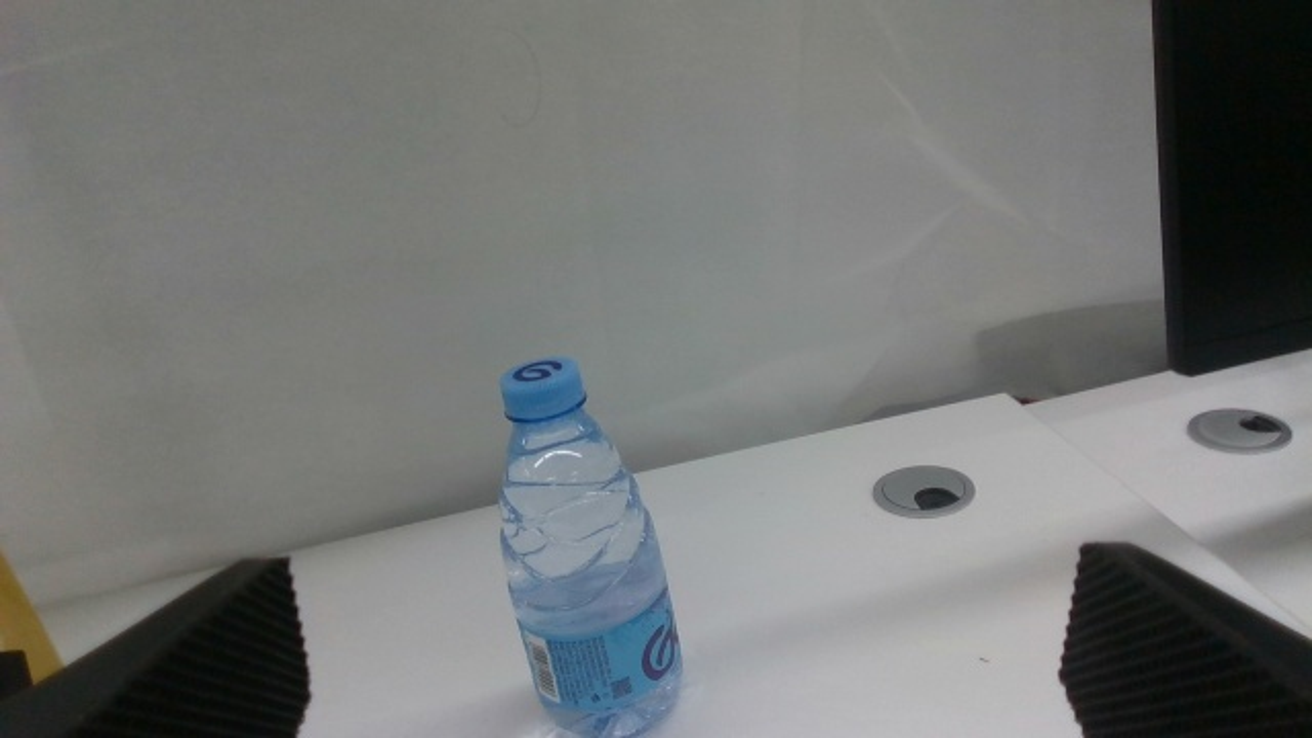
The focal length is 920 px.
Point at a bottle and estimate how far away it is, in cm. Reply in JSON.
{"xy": [581, 550], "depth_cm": 37.2}
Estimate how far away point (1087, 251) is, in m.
0.69
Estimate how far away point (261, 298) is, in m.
0.57
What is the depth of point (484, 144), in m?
0.56
